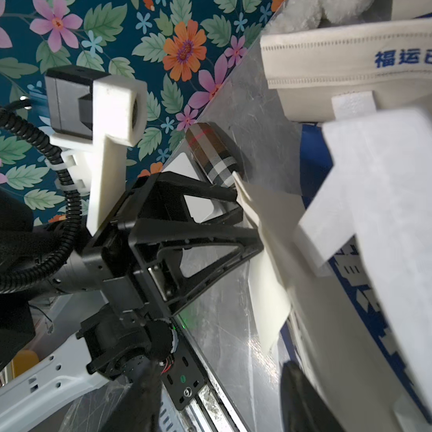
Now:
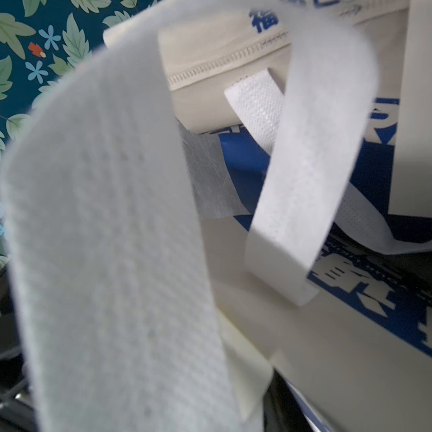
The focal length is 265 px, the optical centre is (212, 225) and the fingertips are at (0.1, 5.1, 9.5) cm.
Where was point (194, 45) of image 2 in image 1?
[326, 63]
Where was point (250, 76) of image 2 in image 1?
[357, 93]
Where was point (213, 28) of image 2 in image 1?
[346, 56]
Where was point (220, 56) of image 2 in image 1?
[341, 74]
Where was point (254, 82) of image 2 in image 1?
[358, 97]
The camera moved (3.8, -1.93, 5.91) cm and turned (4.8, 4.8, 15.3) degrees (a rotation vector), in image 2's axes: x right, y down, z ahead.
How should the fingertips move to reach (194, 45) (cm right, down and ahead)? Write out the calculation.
Match in image 1: (326, 63)
Lens distortion: small
Without the rotation = (326, 63) rotated by (-4.8, -4.8, -15.3) degrees = (256, 76)
Parallax in x = 256 - 194 = 62 px
Pixels from centre = 256 - 212 = 44 px
Depth = (focal length * move right - pixels from centre * move ahead) / parallax = (265 * 3.8 - 44 * 5.91) / 62 = (1007 - 260.04) / 62 = 746.96 / 62 = 12.0 cm
Right of the camera: about -0.8 cm
Down from the camera: about -7.6 cm
Offset = (right, down, depth) - fingertips = (-0.8, -7.6, 12.0) - (0.1, 5.1, 9.5) = (-0.9, -12.7, 2.5) cm
Between the fingers? no
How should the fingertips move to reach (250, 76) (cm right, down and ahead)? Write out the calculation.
Match in image 1: (357, 93)
Lens distortion: small
Without the rotation = (357, 93) rotated by (-4.8, -4.8, -15.3) degrees = (291, 96)
Parallax in x = 291 - 250 = 41 px
Pixels from centre = 291 - 212 = 79 px
Depth = (focal length * move right - pixels from centre * move ahead) / parallax = (265 * 3.8 - 79 * 5.91) / 41 = (1007 - 466.89) / 41 = 540.11 / 41 = 13.2 cm
Right of the camera: about 1.9 cm
Down from the camera: about -6.9 cm
Offset = (right, down, depth) - fingertips = (1.9, -6.9, 13.2) - (0.1, 5.1, 9.5) = (1.8, -12.0, 3.7) cm
Between the fingers? no
